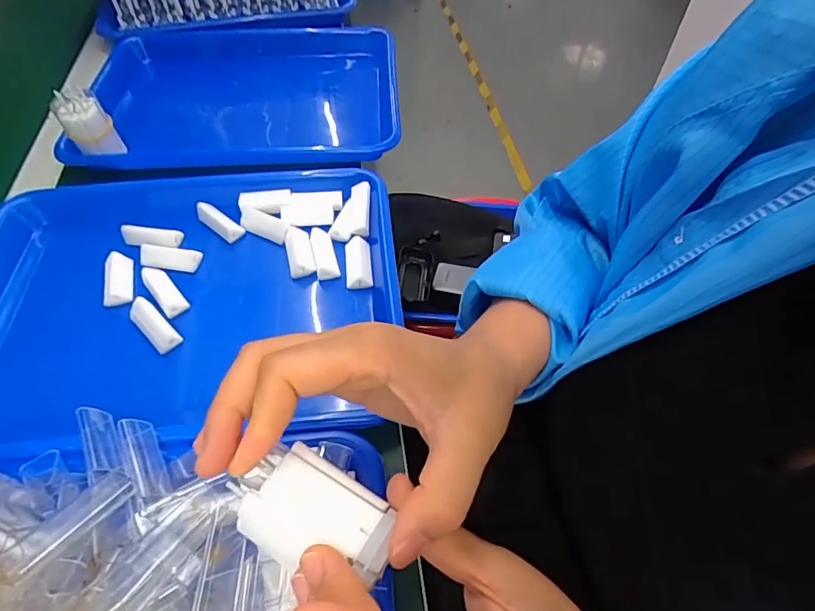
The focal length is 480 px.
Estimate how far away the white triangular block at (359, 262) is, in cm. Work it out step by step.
Edges: (356, 235), (360, 289)
Physical span ~ 4.4 cm
Apparent span = sqrt((360 - 356)**2 + (289 - 235)**2) = 54 px
Distance = focal length * physical span / apparent span = 480 * 4.4 / 54 = 39.1 cm
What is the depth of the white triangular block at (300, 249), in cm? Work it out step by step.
Edges: (292, 226), (303, 277)
Physical span ~ 4.4 cm
Apparent span = sqrt((303 - 292)**2 + (277 - 226)**2) = 52 px
Distance = focal length * physical span / apparent span = 480 * 4.4 / 52 = 40.6 cm
